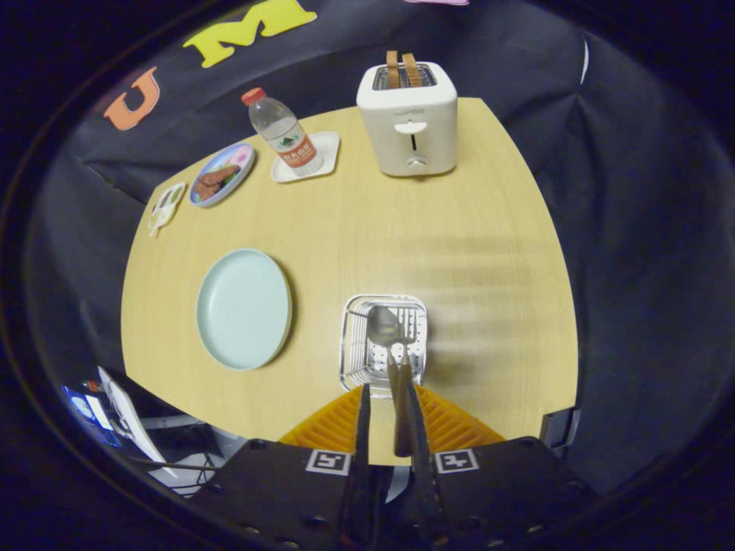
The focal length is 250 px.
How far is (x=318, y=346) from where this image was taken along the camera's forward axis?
1.079 feet

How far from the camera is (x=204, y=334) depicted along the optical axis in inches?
13.72

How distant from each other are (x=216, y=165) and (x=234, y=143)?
222 mm

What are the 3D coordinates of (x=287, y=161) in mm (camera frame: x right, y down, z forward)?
(-144, -226, 369)

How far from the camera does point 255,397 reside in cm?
32.7

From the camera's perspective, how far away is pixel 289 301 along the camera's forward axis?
0.329 m

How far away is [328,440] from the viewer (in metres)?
0.078

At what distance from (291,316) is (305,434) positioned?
0.853 feet

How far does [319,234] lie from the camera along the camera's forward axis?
0.377 metres

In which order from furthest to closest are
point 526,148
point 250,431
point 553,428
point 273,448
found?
point 526,148 → point 250,431 → point 553,428 → point 273,448

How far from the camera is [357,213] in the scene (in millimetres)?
373

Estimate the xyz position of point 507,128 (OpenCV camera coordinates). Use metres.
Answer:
(0.424, -0.546, 0.547)

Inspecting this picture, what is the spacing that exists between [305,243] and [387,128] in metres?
0.231

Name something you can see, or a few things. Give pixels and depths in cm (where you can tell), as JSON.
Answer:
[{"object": "wire holder", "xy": [359, 352]}, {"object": "empty plate", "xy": [243, 308], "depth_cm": 36.7}, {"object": "wooden table", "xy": [430, 245], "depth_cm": 33.4}, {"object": "bottle", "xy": [281, 132], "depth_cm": 29.6}, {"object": "small tray", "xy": [328, 149], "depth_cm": 42.7}, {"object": "toaster", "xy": [409, 119], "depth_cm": 23.5}]

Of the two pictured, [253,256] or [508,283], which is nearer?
[508,283]

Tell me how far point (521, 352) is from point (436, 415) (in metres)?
0.242

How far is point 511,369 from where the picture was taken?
261 millimetres

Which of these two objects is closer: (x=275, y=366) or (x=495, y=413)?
(x=495, y=413)
